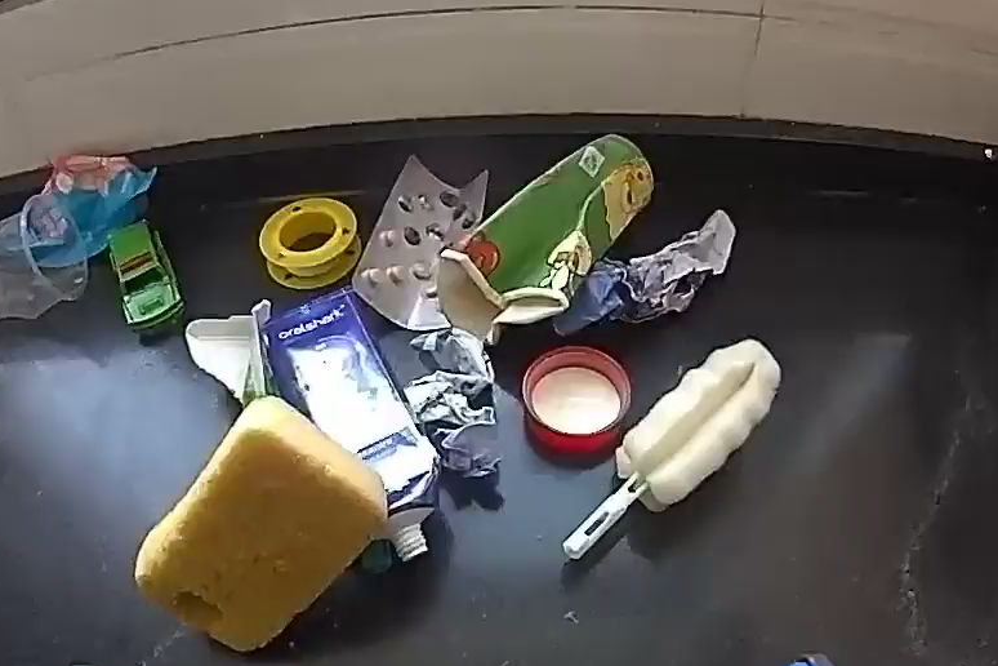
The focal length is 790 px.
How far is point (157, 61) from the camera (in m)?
0.396
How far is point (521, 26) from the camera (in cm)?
38.2
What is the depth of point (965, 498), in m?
0.338
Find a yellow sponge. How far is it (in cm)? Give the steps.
Pixel: (284, 506)
Edge pixels: (195, 482), (327, 585)
Apparent span = √((327 - 195)² + (585 - 482)²) = 167 px
True span ≈ 6.4 cm
Distance from the camera = focal length · true span / apparent span = 790 · 6.4 / 167 = 30.3 cm
